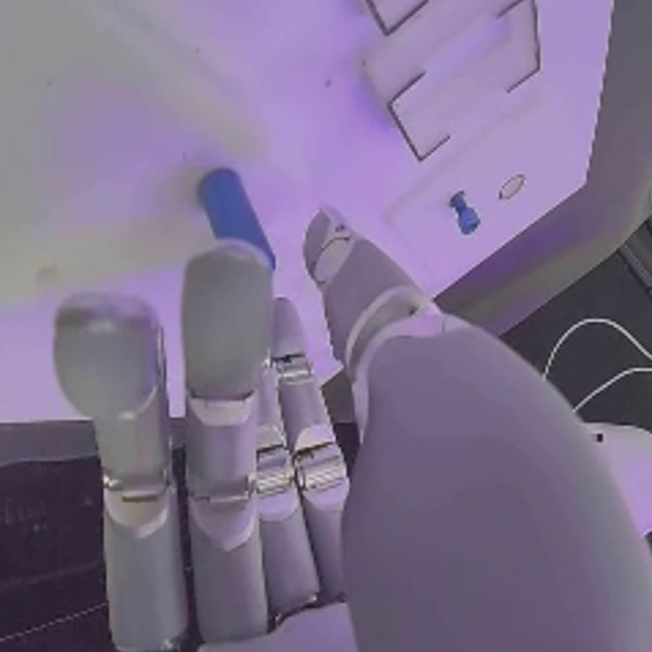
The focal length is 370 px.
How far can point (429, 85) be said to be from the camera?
0.13 meters

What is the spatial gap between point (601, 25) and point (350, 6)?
149mm

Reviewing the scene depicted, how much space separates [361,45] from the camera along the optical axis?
128mm

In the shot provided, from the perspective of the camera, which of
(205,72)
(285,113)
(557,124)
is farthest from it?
(557,124)

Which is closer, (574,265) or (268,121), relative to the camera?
(268,121)

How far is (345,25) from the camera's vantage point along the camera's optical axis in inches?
4.72

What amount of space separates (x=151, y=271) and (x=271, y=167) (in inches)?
2.74

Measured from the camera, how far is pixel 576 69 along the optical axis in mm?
166

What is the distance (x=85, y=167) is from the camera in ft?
0.38

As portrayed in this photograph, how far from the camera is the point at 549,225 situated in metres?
0.33

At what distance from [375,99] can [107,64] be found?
0.10 m

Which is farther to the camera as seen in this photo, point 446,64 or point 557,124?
point 557,124

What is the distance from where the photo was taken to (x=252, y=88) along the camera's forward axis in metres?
0.13

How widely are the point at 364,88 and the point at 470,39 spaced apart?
0.05 meters

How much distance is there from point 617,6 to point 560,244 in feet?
0.99

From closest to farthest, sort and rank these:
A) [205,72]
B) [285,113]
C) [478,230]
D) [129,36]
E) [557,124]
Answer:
[129,36] → [205,72] → [285,113] → [557,124] → [478,230]

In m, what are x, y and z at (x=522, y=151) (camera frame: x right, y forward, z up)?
(0.125, 0.213, 0.096)

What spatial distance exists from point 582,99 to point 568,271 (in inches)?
15.87

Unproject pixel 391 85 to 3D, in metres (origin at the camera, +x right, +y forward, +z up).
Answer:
(0.022, 0.128, 0.073)

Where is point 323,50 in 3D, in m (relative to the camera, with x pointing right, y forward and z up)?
(-0.003, 0.125, 0.081)

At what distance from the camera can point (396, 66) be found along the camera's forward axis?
126 mm

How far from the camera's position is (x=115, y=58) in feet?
0.32

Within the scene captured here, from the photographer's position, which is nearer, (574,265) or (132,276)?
(132,276)
